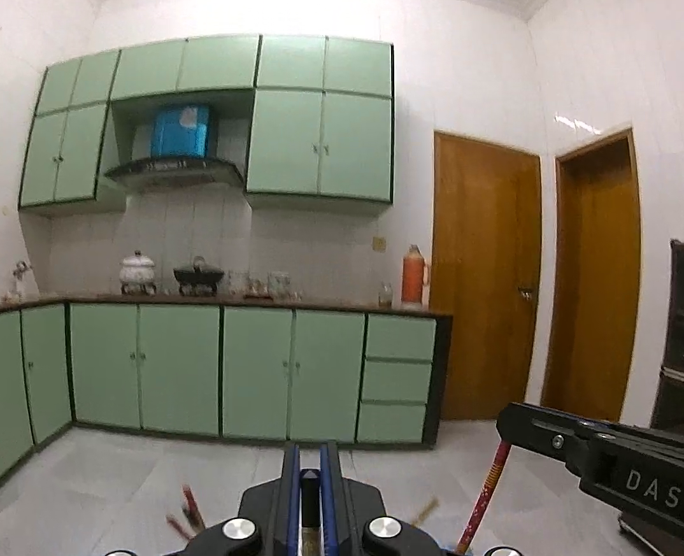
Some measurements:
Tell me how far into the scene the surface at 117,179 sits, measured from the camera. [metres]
about 1.997 m
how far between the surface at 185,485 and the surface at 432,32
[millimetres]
about 3396 mm
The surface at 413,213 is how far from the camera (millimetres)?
about 2566 mm
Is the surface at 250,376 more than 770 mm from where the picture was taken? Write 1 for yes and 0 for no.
1
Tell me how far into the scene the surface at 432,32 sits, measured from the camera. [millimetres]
about 2592 mm
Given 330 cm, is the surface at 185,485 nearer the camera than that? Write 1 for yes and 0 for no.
1
